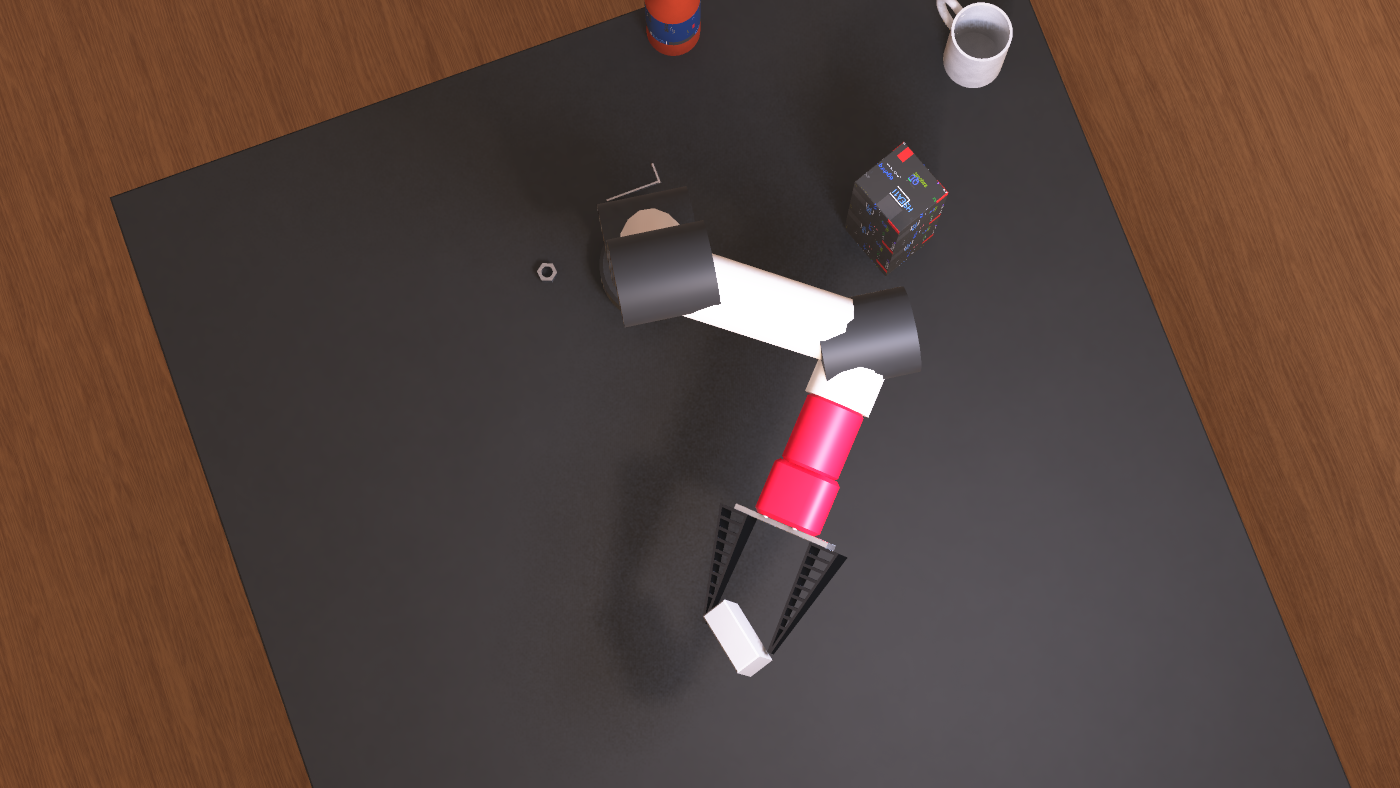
- Estimate the distance between the camera and the mug located at (975, 42). (in m)
= 3.0
- Is the hex key located at (639, 188) at less than 1.4 m from the camera?
= nope
- Is the point at (1044, 19) nearer to the camera than the point at (693, 767), or the other way round?
= point at (693, 767)
- does the point at (232, 87) sit closer to the lens than the block located at (737, 638) does
= nope
